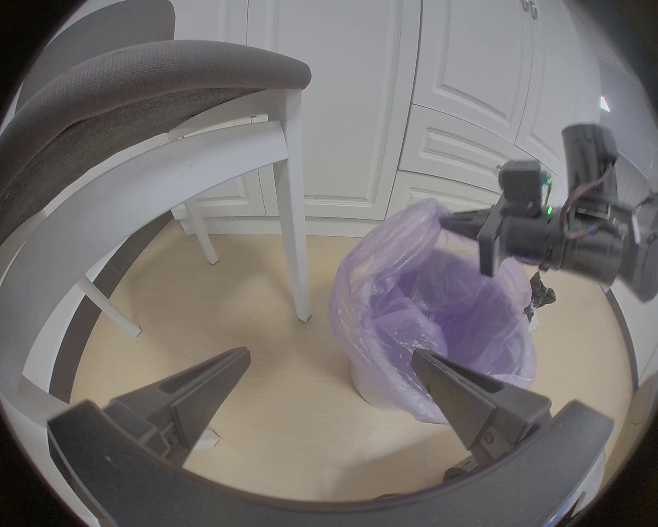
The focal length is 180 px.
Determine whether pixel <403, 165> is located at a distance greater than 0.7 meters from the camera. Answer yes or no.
no
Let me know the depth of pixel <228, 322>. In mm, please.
Approximately 389 millimeters.
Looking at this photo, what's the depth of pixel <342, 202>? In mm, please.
It's roughly 538 millimeters from the lens.
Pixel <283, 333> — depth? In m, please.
Depth: 0.383 meters.
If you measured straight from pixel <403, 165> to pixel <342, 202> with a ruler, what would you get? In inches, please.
It's about 8.4 inches.
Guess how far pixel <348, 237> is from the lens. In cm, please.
Depth: 64.4 centimeters.
